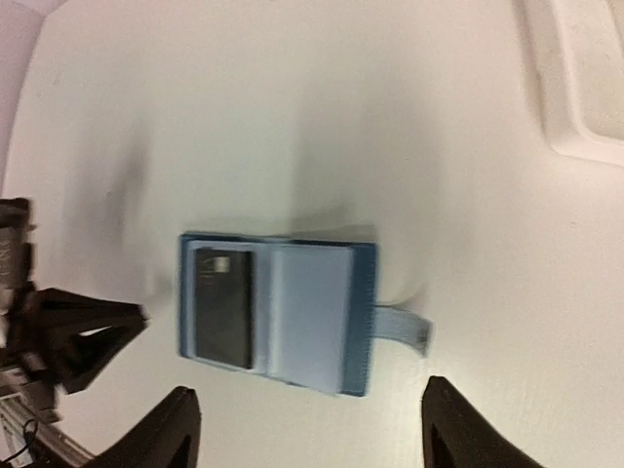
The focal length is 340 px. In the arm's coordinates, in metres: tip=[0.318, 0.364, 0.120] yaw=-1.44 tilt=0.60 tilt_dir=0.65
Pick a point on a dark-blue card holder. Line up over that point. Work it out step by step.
Dark-blue card holder: pixel (363, 312)
Spot straight below the gripper: (363, 325)
Offset right in the picture ≈ 0.000 m
Offset up in the picture ≈ 0.008 m
Picture right, in the arm's axes = (cos(yaw), sin(yaw)) = (cos(-1.44), sin(-1.44)) = (0.130, -0.991)
Picture up, in the arm's axes = (-sin(yaw), cos(yaw)) = (0.991, 0.130)
Move = offset right × picture right + offset up × picture up = 0.000 × (0.130, -0.991) + 0.008 × (0.991, 0.130) = (0.008, 0.001) m
Target = tip + move = (0.318, 0.364) + (0.008, 0.001) = (0.326, 0.365) m
Length of the move = √(0.008² + 0.001²) = 0.008 m
Already lined up (within 0.02 m)? 0.008 < 0.02, so yes
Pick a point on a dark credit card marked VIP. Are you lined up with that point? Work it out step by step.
Dark credit card marked VIP: pixel (224, 307)
Spot straight below the gripper: (363, 325)
Offset right in the picture ≈ -0.099 m
Offset up in the picture ≈ 0.008 m
Picture right, in the arm's axes = (cos(yaw), sin(yaw)) = (cos(-1.44), sin(-1.44)) = (0.130, -0.991)
Picture up, in the arm's axes = (-sin(yaw), cos(yaw)) = (0.991, 0.130)
Move = offset right × picture right + offset up × picture up = -0.099 × (0.130, -0.991) + 0.008 × (0.991, 0.130) = (-0.005, 0.099) m
Target = tip + move = (0.318, 0.364) + (-0.005, 0.099) = (0.313, 0.463) m
Length of the move = √((-0.005)² + 0.099²) = 0.099 m
Lined up (within 0.02 m)? 0.099 ≥ 0.02, so no
